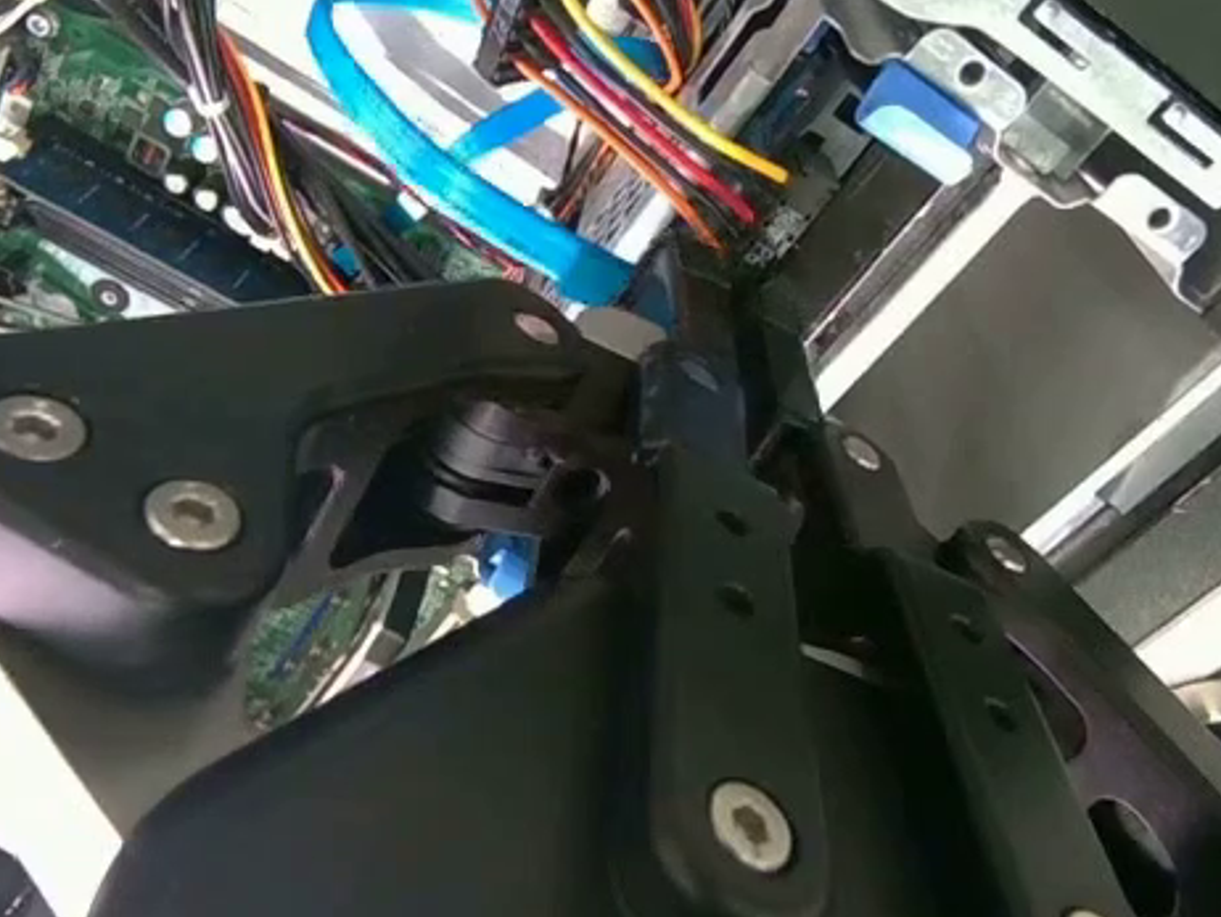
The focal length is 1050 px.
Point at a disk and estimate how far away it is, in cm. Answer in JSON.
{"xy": [915, 114], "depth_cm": 13.9}
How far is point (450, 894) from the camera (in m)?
0.061
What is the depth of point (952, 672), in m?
0.089
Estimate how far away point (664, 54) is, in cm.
19.6
